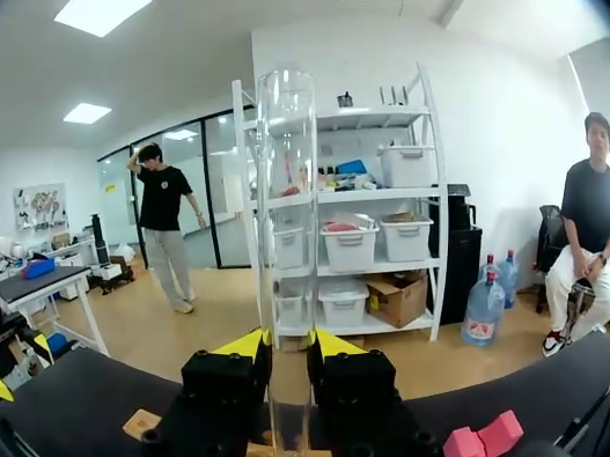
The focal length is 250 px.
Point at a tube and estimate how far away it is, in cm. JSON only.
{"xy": [286, 109], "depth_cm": 8.0}
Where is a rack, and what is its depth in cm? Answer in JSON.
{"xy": [384, 117], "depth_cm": 128.4}
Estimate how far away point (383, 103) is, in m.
1.25
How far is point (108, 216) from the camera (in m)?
3.90
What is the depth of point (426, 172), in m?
1.16
